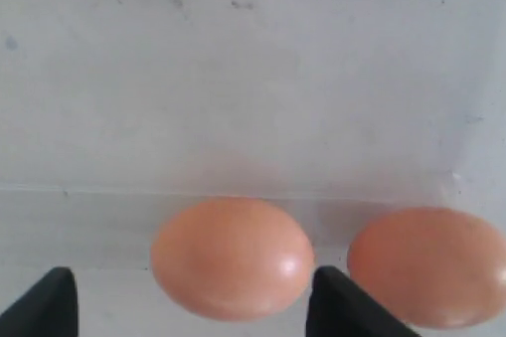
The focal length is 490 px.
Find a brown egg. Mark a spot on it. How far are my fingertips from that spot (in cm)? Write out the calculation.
Where the fingertips would meet: pixel (194, 302), depth: about 12.0 cm
Brown egg: pixel (233, 257), depth: about 16.8 cm
Forward = object depth - fingertip depth = 16.8 - 12.0 = 4.8 cm
Right of the fingertips: about 1.3 cm
Down from the fingertips: about -0.2 cm
Distance = sqrt(forward^2 + right^2 + down^2) = sqrt(4.8^2 + 1.3^2 + (-0.2)^2) = 5.0 cm
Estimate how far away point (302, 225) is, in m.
0.207
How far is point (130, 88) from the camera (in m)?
0.180
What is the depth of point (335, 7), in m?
0.171
